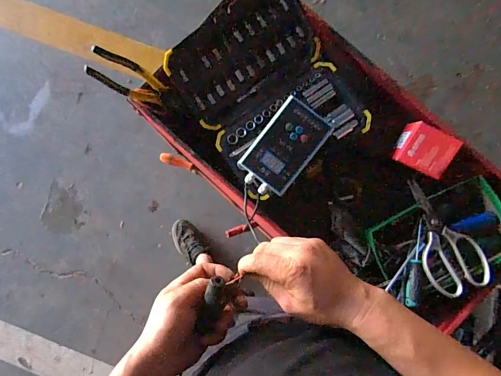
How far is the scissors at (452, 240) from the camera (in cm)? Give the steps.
Edge pixels: (408, 183), (489, 267)
Actual size across the line of sight ≈ 20.0 cm
Apparent size = √((489 - 408)² + (267 - 183)²) = 117 px
Focal length ≈ 330 px
Depth = focal length × actual size / apparent size = 330 × 20.0 / 117 = 56.4 cm
